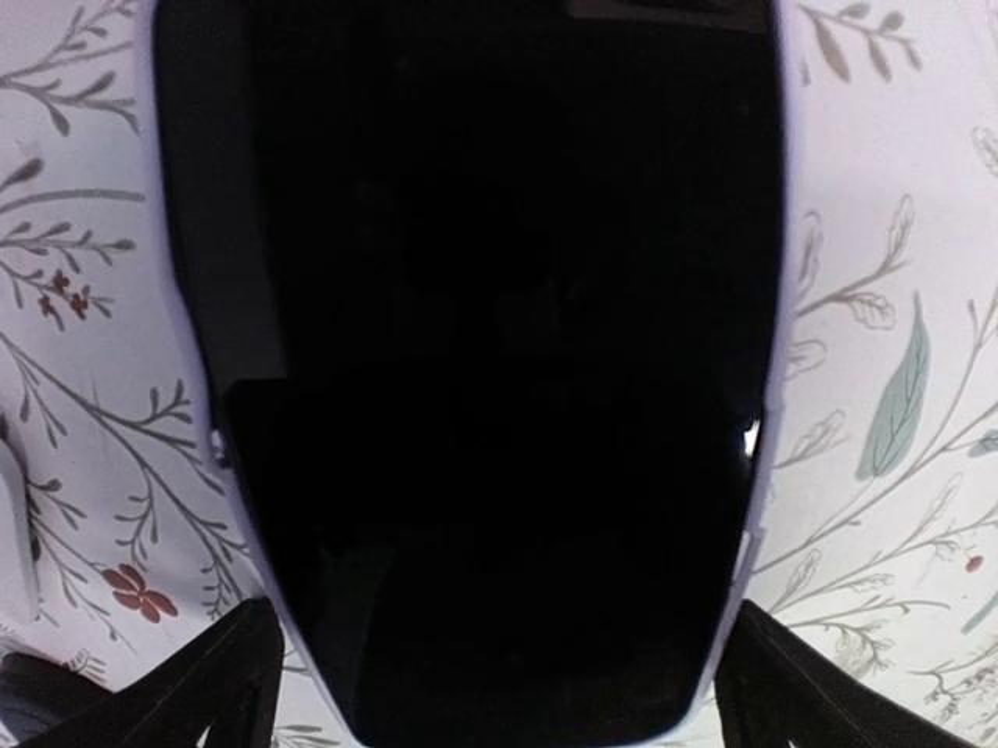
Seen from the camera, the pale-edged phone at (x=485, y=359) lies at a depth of 7 cm.
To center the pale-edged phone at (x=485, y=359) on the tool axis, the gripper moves 0 cm left and 6 cm up.
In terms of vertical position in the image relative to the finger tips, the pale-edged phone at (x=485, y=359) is further up.
